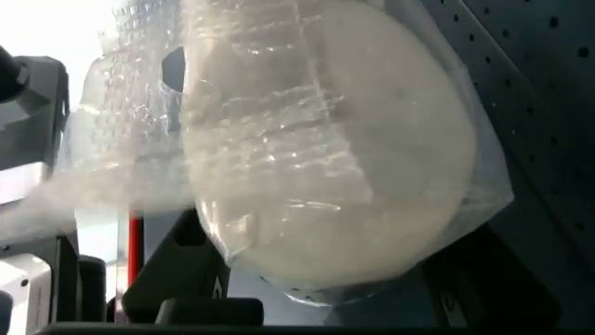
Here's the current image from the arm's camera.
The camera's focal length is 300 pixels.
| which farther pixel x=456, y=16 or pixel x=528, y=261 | pixel x=456, y=16 |
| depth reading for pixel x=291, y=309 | 201 mm |
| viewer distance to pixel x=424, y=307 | 189 mm |
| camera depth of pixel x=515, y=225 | 202 mm |
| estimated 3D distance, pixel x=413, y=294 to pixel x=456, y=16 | 240 mm |
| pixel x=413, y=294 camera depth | 192 mm |
